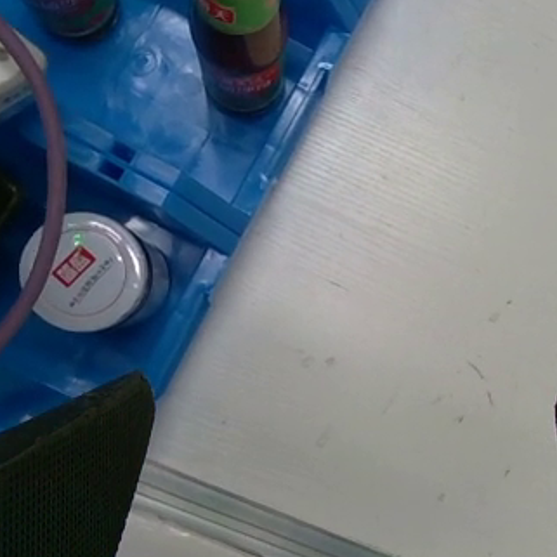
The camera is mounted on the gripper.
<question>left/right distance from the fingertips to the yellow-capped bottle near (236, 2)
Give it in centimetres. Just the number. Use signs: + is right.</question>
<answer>-6.0</answer>
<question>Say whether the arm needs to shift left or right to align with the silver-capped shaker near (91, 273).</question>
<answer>left</answer>
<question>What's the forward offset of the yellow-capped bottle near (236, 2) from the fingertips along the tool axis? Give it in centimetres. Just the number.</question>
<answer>21.8</answer>
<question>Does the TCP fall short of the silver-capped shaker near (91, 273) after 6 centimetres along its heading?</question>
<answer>yes</answer>
